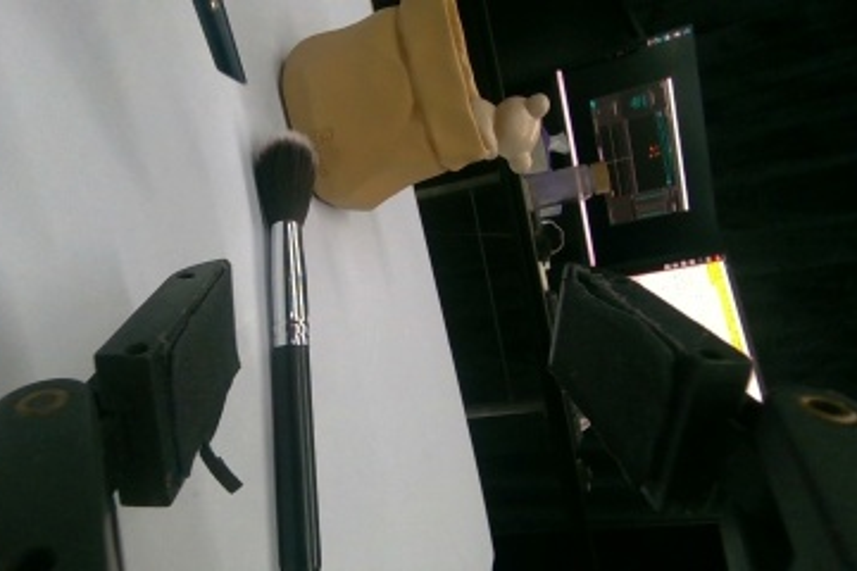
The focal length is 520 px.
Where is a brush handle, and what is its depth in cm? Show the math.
Position in the image: (289, 358)
Edge pixels: (274, 459), (312, 457)
Apparent size = √((312 − 274)² + (459 − 457)²) = 38 px
Actual size ≈ 1.2 cm
Distance from the camera = focal length × actual size ÷ apparent size = 520 × 1.2 ÷ 38 = 16.4 cm
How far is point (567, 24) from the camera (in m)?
1.513
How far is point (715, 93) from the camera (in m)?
1.940
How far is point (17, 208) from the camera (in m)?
0.105
